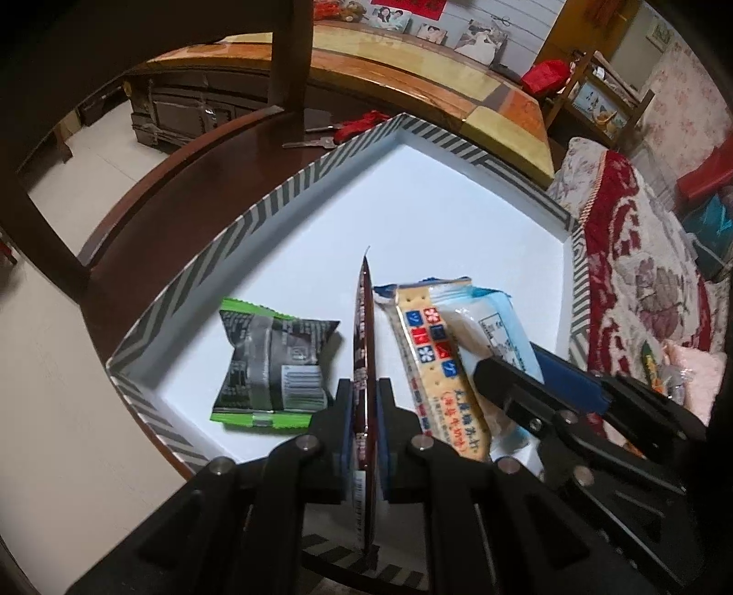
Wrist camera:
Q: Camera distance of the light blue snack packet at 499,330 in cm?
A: Approximately 11.8 cm.
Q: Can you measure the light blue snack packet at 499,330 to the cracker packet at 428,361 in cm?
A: About 3.8 cm apart.
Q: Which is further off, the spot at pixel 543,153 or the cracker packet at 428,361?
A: I'd go with the spot at pixel 543,153.
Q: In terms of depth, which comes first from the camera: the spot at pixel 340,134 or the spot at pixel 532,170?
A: The spot at pixel 340,134 is nearer.
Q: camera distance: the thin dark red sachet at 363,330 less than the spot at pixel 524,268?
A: Yes
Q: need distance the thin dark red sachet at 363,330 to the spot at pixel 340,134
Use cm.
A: Around 22.3 cm, point to point.
